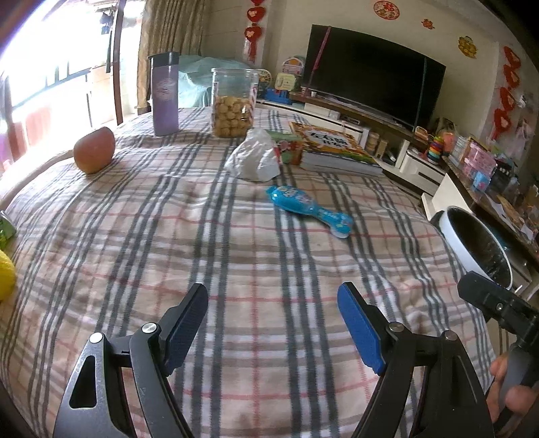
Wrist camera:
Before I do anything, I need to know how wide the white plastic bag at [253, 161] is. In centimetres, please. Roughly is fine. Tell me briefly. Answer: 7 centimeters wide.
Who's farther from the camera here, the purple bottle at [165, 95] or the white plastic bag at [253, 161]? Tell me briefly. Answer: Probably the purple bottle.
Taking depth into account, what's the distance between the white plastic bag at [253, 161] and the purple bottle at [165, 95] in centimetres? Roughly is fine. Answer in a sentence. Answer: I'd say 29 centimeters.
